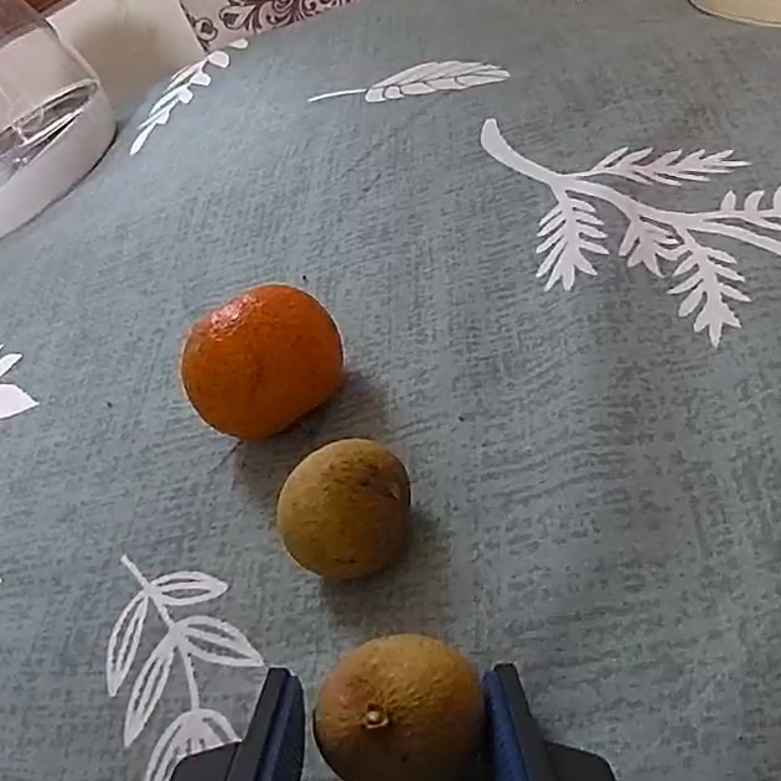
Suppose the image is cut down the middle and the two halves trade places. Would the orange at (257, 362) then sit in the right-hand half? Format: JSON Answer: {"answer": "yes"}
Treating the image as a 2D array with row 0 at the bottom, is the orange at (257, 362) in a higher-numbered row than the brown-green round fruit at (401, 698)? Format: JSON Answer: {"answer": "yes"}
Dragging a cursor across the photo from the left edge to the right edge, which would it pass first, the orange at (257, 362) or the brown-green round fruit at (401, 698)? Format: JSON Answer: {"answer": "the orange"}
